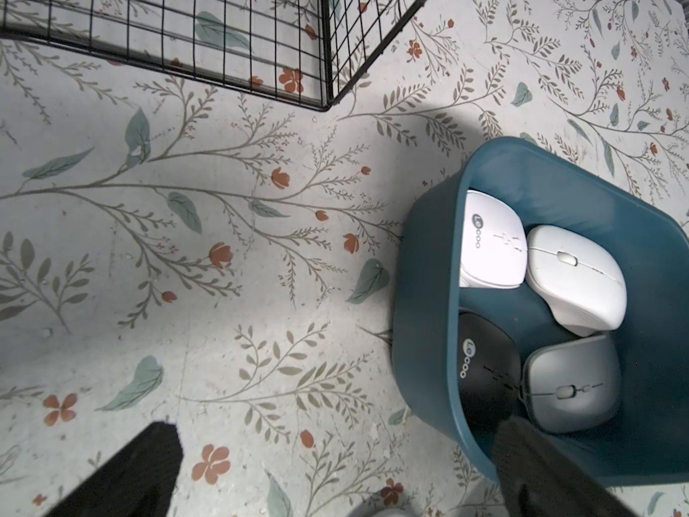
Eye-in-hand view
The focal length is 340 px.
Q: Does the branded white mouse lie closer than 29 cm to the tips of the claw? Reply YES or NO.
A: YES
